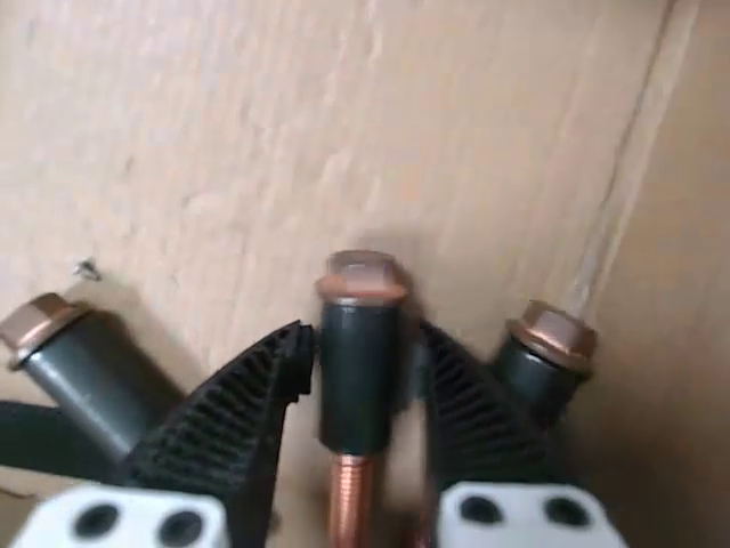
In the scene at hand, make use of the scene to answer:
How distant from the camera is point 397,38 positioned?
4.49 inches

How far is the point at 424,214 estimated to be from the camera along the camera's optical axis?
12.0 centimetres

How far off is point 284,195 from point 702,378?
8.9 centimetres

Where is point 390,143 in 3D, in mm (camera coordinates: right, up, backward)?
(8, 28, -118)

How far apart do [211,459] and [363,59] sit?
8.7 cm

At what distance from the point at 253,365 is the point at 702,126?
0.317 ft

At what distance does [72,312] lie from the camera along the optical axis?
0.403 ft

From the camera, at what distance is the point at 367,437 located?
4.47 inches

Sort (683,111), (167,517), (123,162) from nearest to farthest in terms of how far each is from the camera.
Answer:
(167,517) < (683,111) < (123,162)

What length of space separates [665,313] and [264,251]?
0.085 metres

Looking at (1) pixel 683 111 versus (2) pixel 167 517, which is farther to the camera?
(1) pixel 683 111

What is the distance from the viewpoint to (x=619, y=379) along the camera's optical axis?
0.107 metres

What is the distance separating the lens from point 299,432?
5.37 inches

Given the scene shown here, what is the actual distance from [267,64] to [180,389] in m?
0.081

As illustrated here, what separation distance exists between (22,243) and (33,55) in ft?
0.143

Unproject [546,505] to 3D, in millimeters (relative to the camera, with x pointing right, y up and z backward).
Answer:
(29, -37, -80)

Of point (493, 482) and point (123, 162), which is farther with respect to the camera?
point (123, 162)

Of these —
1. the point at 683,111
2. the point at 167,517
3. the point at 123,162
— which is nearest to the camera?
the point at 167,517

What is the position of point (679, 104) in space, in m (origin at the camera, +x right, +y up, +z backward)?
(0.063, 0.032, -0.102)

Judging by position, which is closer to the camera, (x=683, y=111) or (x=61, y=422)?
(x=683, y=111)

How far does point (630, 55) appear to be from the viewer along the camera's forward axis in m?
0.113

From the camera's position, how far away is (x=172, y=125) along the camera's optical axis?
119 millimetres

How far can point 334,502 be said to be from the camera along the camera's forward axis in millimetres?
119
